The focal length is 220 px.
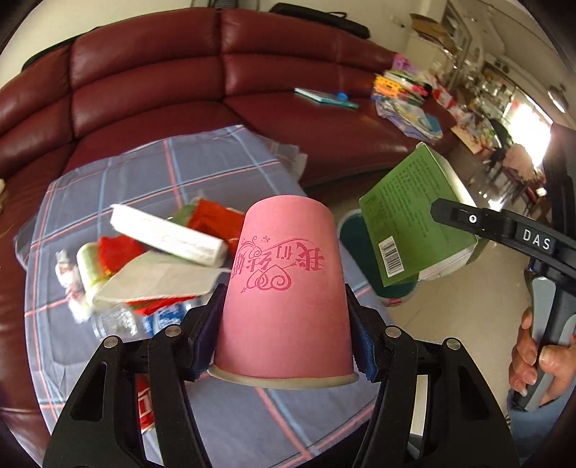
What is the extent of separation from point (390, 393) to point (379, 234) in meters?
0.171

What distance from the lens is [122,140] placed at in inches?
21.25

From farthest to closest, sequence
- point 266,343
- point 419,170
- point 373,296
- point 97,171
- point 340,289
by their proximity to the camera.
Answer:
point 97,171 > point 373,296 > point 419,170 > point 340,289 > point 266,343

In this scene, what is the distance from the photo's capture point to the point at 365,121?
88.9 cm

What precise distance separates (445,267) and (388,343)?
12.8 cm

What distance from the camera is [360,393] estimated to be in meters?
0.221

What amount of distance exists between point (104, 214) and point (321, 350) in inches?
16.70

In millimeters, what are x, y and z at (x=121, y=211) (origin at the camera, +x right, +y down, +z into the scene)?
(-200, -28, 223)

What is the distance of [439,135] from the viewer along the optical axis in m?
0.920

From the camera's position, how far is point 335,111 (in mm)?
880

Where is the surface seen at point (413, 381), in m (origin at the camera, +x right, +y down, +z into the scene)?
(0.040, 0.045, 0.047)

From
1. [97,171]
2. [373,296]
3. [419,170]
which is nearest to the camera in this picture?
[419,170]

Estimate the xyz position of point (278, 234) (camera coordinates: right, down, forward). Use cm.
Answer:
(-0.1, 0.0, 10.0)

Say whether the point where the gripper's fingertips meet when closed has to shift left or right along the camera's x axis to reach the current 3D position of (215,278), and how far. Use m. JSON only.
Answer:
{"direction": "left", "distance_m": 0.064}

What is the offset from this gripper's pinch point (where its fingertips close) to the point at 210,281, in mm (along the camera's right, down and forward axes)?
(-65, 9, 63)

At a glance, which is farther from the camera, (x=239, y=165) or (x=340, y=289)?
(x=239, y=165)

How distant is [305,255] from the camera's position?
0.095m

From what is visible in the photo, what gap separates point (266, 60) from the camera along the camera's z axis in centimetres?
84.4

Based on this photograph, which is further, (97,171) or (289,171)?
(289,171)

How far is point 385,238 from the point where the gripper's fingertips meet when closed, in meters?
0.118

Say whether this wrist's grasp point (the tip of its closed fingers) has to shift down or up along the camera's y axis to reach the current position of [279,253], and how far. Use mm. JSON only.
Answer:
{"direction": "up", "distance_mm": 27}

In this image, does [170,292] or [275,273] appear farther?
[170,292]

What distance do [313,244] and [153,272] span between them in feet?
0.592

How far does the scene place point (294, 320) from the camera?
3.08 inches

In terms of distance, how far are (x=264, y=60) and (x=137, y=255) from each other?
106.2 cm

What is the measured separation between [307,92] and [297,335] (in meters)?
1.123

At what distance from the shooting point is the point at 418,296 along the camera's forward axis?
878mm
